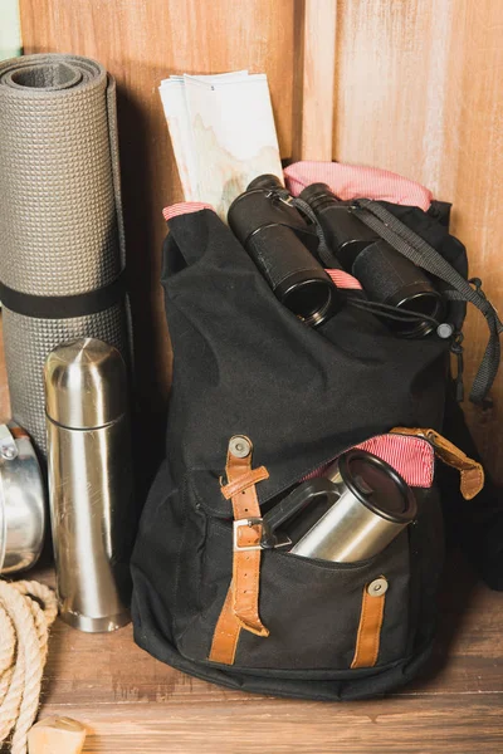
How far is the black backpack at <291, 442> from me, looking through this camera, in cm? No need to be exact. 125 centimeters
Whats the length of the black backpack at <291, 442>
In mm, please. 422 millimeters
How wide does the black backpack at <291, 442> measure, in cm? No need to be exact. 27 centimeters
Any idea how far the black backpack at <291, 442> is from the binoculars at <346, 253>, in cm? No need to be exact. 20 centimeters
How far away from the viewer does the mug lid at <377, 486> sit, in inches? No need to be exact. 48 inches
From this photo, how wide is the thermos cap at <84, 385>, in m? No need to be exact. 0.07 meters
